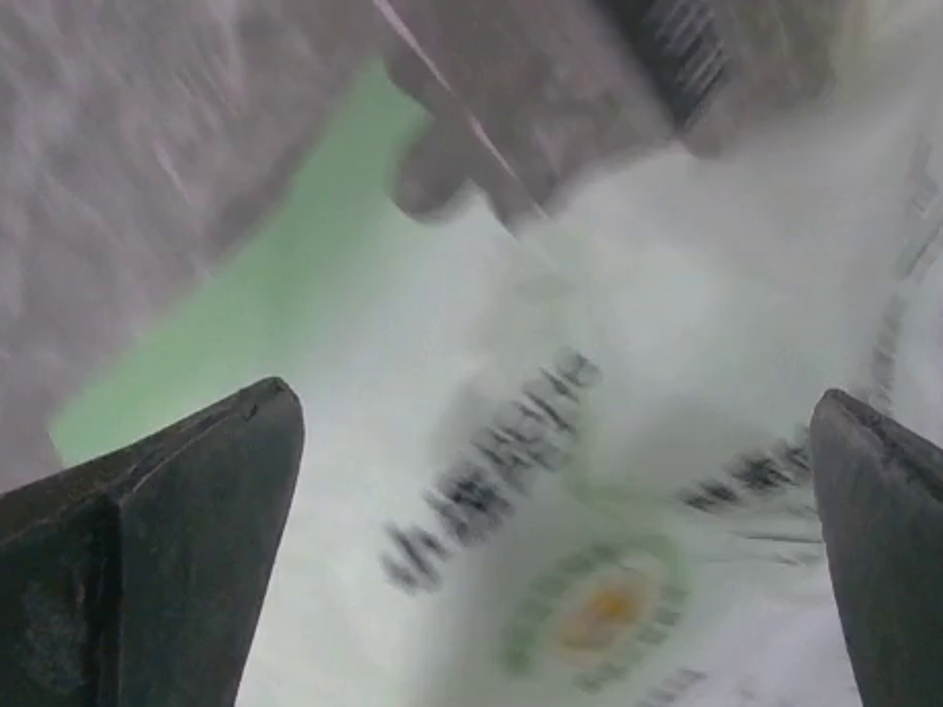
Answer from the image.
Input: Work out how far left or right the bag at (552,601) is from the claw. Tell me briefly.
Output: For the bag at (552,601): 2mm left.
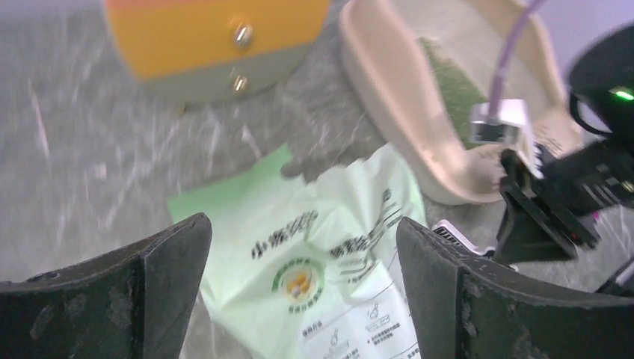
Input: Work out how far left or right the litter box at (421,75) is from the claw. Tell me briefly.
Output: For the litter box at (421,75): 125mm right.
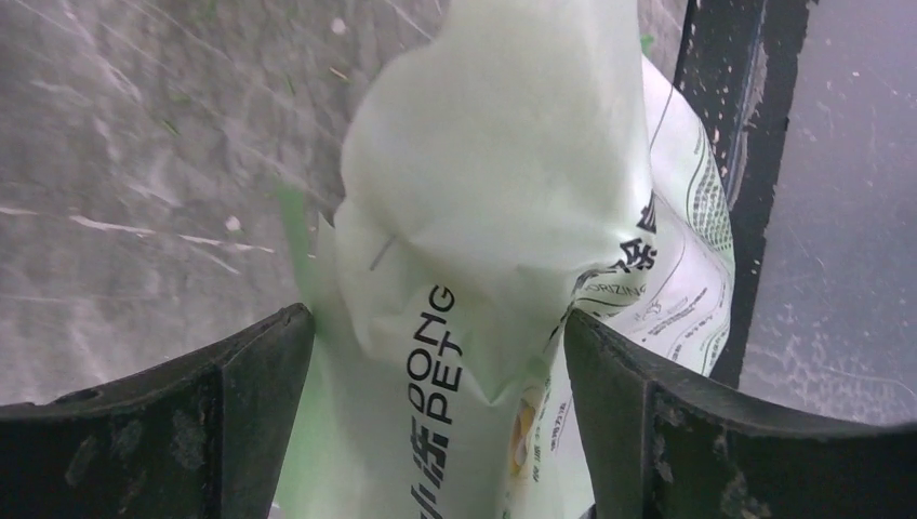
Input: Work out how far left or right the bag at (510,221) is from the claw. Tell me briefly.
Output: For the bag at (510,221): 19mm right.
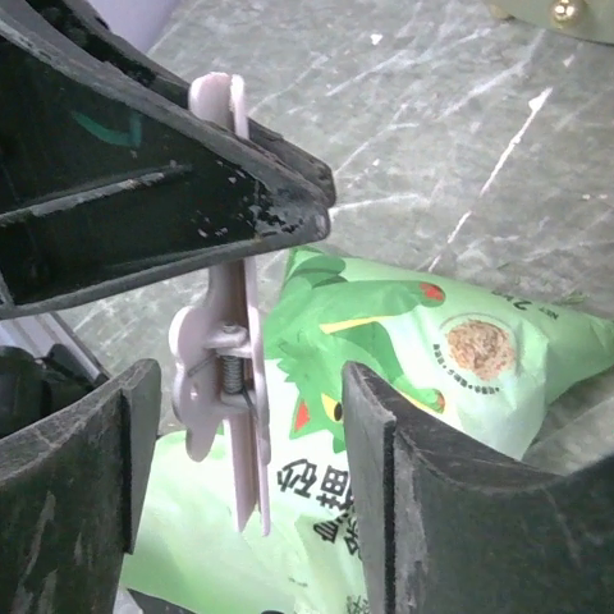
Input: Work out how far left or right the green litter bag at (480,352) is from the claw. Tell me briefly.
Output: For the green litter bag at (480,352): 124mm right.
